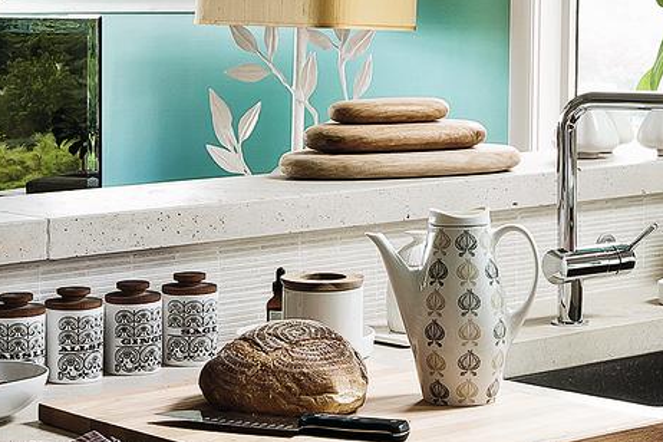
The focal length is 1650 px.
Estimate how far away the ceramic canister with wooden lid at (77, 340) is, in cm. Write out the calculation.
Edges: (74, 286), (76, 382)
True span ~ 10.4 cm
Apparent span = sqrt((76 - 74)**2 + (382 - 286)**2) = 96 px
Distance from the camera = focal length * true span / apparent span = 1650 * 10.4 / 96 = 178.8 cm
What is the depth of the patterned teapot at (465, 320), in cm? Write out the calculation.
Edges: (455, 212), (453, 408)
True span ~ 19.4 cm
Apparent span = sqrt((455 - 453)**2 + (408 - 212)**2) = 196 px
Distance from the camera = focal length * true span / apparent span = 1650 * 19.4 / 196 = 163.3 cm
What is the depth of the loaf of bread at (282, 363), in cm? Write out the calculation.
Edges: (198, 377), (368, 377)
True span ~ 16.1 cm
Apparent span = 368 - 198 = 170 px
Distance from the camera = focal length * true span / apparent span = 1650 * 16.1 / 170 = 156.3 cm
